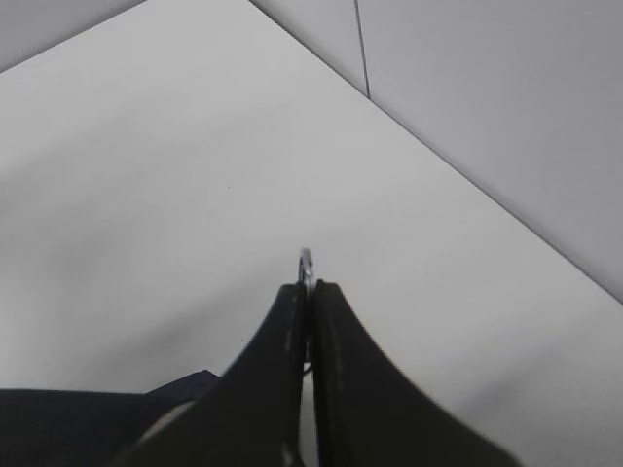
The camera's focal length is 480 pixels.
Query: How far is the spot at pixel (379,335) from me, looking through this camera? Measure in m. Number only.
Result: 0.315
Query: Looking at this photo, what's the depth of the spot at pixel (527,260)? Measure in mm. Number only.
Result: 326
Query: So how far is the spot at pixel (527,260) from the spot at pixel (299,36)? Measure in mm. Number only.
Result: 386
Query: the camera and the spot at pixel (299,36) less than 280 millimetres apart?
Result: no
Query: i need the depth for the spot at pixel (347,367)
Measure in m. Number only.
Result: 0.080
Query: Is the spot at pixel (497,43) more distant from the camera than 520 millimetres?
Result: no
